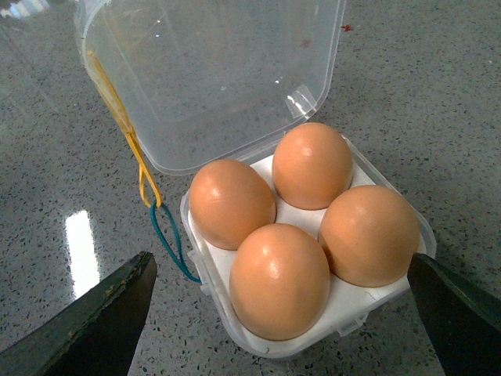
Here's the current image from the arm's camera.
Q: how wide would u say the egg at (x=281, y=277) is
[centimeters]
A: It's about 4.0 centimeters across.
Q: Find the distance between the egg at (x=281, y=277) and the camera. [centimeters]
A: Its depth is about 11.2 centimeters.
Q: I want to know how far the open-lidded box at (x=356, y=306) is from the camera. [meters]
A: About 0.124 meters.
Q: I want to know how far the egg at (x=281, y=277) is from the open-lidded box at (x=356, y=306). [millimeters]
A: Best guess: 36 millimeters.
